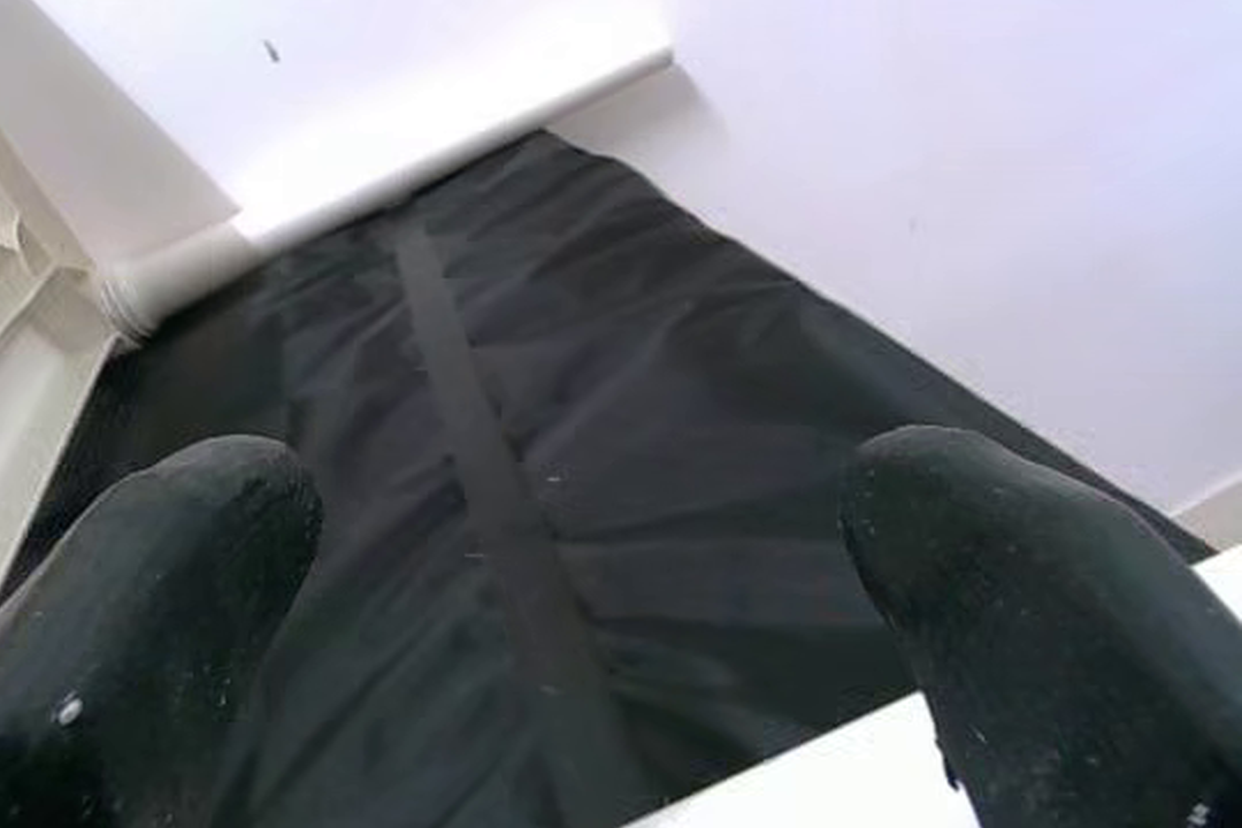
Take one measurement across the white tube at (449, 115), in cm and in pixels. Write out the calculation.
True size ≈ 34.9 cm
Edge pixels: (101, 296), (649, 13)
Size in the image = √((649 - 101)² + (296 - 13)²) = 617 px
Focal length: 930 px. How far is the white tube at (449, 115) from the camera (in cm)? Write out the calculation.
Distance = focal length × true size / size in the image = 930 × 34.9 / 617 = 52.6 cm
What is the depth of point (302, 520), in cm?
9.6
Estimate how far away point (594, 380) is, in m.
0.303
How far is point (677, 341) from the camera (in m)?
0.300
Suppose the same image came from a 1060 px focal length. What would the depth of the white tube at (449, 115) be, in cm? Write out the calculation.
Distance = focal length × true size / size in the image = 1060 × 34.9 / 617 = 60.0 cm
